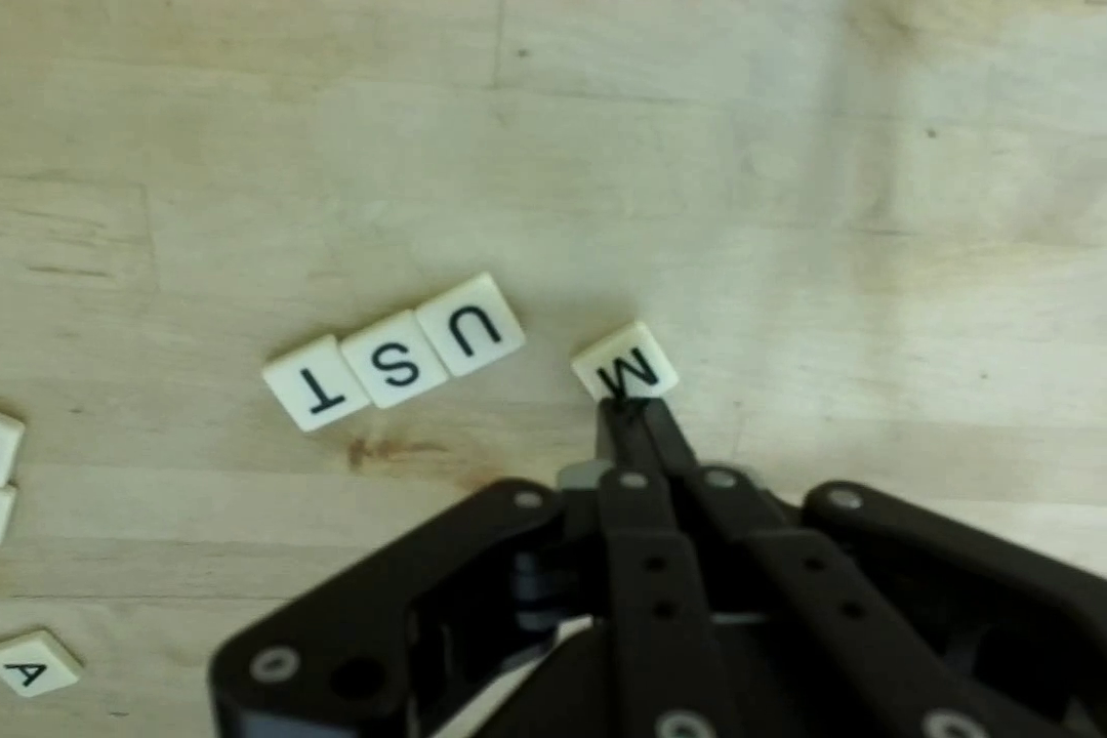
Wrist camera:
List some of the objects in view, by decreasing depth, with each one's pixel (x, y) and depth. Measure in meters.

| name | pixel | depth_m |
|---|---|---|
| white letter tile | [629, 362] | 0.172 |
| white letter tile | [314, 383] | 0.170 |
| white letter tile | [393, 358] | 0.167 |
| white letter tile | [470, 326] | 0.165 |

